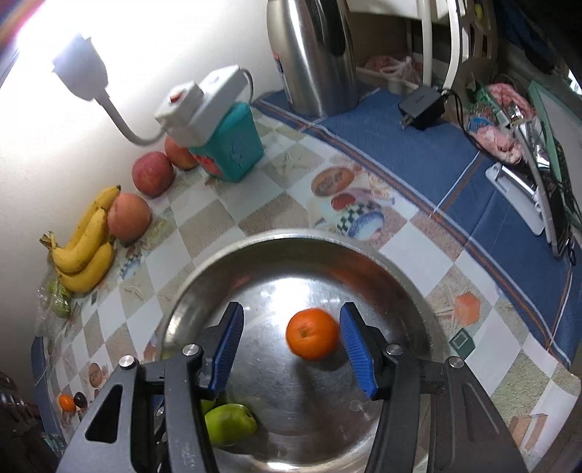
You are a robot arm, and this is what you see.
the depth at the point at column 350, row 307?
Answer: 110 millimeters
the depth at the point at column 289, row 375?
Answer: 163 millimeters
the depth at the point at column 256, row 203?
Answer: 249 millimeters
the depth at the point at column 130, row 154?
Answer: 304 millimeters
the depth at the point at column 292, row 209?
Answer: 233 millimeters
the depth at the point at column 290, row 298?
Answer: 191 millimeters
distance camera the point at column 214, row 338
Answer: 83 millimeters
